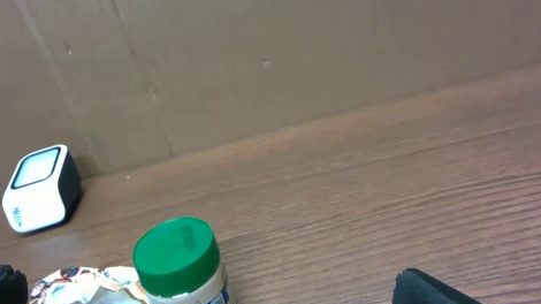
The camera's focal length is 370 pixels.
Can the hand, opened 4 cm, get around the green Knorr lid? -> no
